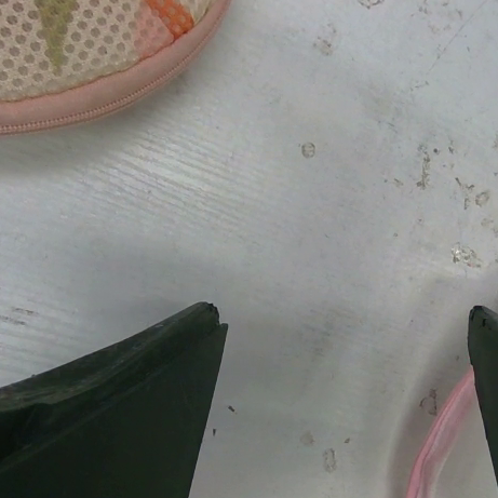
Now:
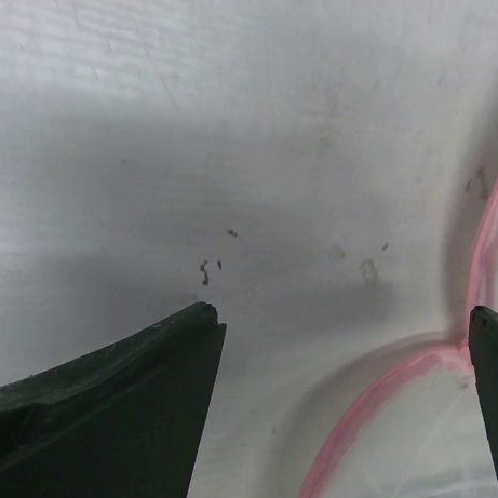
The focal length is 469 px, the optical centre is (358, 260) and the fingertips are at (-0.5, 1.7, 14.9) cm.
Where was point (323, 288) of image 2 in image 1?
[289, 467]
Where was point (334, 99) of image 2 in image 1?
[331, 323]
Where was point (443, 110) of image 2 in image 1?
[411, 342]
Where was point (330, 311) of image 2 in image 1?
[290, 488]
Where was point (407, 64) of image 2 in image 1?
[390, 306]
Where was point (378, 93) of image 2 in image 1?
[364, 323]
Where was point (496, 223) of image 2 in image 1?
[437, 439]
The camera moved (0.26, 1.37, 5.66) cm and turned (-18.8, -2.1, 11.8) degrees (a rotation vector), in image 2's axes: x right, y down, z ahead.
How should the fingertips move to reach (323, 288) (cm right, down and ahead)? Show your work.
Match in image 1: (289, 467)
Lens distortion: small
Without the rotation = (289, 467) rotated by (18.8, 2.1, -11.8) degrees = (336, 309)
Shift in y = 309 − 288 = 21 px
Pixels from centre = 309 − 260 = 49 px
Depth = (focal length × move down − pixels from centre × move ahead) ÷ shift = (469 × 1.37 − 49 × 5.66) ÷ 21 = (642.53 − 277.34) ÷ 21 = 365.19 ÷ 21 = 17.4 cm
Right of the camera = (x − centre x) × depth ÷ focal length = (323 − 358) × 17.4 ÷ 469 = -1.3 cm
Down from the camera = (y − centre y) × depth ÷ focal length = (288 − 260) × 17.4 ÷ 469 = 1.0 cm
Offset = (right, down, depth) − fingertips = (-1.3, 1.0, 17.4) − (-0.5, 1.7, 14.9) = (-0.8, -0.7, 2.5) cm
Between the fingers? no
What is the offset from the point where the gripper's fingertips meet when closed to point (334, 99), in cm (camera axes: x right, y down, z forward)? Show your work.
Match in image 1: (331, 323)
Lens distortion: small
Without the rotation = (331, 323) rotated by (18.8, 2.1, -11.8) degrees = (346, 171)
Shift in y = 171 − 99 = 72 px
Pixels from centre = 171 − 260 = -89 px
Depth = (focal length × move down − pixels from centre × move ahead) ÷ shift = (469 × 1.37 − (-89) × 5.66) ÷ 72 = (642.53 − (-503.74)) ÷ 72 = 1146.27 ÷ 72 = 15.9 cm
Right of the camera = (x − centre x) × depth ÷ focal length = (334 − 358) × 15.9 ÷ 469 = -0.8 cm
Down from the camera = (y − centre y) × depth ÷ focal length = (99 − 260) × 15.9 ÷ 469 = -5.5 cm
Offset = (right, down, depth) − fingertips = (-0.8, -5.5, 15.9) − (-0.5, 1.7, 14.9) = (-0.3, -7.2, 1.0) cm
Between the fingers? no
